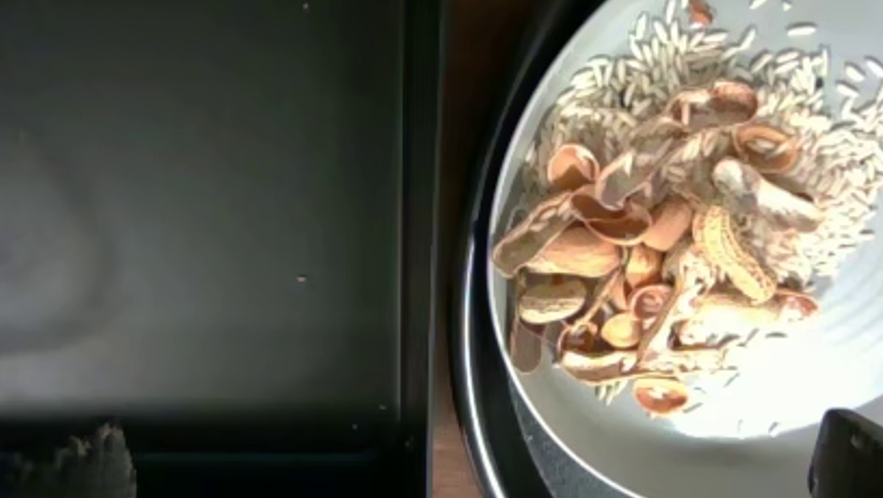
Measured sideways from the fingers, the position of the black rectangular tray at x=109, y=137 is 9.9 centimetres left.
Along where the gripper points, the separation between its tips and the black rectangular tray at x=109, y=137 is 10.7 centimetres.
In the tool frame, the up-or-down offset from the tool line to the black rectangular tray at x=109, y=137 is 0.4 centimetres up.
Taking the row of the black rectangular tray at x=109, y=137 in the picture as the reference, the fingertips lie below it.
